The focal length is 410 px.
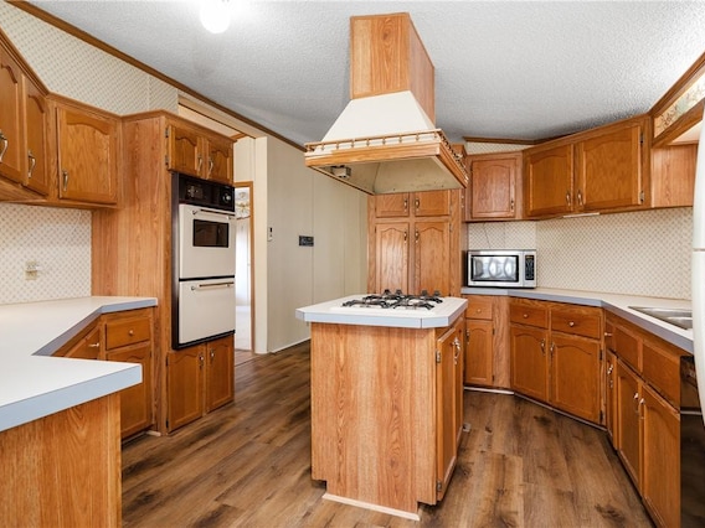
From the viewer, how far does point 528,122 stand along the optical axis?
12.0ft

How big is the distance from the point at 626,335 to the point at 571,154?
1.70 m

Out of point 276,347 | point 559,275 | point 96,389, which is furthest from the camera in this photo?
point 276,347

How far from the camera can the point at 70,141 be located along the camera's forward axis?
241 centimetres

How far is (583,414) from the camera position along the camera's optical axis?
2.88m

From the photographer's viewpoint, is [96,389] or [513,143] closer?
[96,389]

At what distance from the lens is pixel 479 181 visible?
3.88m

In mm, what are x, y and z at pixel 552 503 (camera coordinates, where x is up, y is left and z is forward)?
(-1145, -956, 1937)

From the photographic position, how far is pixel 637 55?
99.9 inches

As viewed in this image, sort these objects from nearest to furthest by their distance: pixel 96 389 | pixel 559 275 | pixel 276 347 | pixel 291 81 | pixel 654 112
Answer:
pixel 96 389 < pixel 654 112 < pixel 291 81 < pixel 559 275 < pixel 276 347

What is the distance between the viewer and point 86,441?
0.95 metres

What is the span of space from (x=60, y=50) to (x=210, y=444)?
2.67 metres

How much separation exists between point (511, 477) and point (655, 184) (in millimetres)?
2138

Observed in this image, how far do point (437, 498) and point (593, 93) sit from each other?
3034 mm

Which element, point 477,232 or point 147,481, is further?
point 477,232

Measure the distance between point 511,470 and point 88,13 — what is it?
3.60 meters

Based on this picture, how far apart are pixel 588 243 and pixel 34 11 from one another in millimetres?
4366

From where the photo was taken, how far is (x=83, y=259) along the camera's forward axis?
9.36 ft

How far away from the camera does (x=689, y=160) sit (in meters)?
2.65

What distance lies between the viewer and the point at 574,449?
2.51 meters

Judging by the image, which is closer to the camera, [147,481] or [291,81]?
[147,481]

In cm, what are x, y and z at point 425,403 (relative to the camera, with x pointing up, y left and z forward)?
(-63, -33, 185)

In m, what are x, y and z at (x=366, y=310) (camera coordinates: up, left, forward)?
(-0.22, -0.07, 1.94)
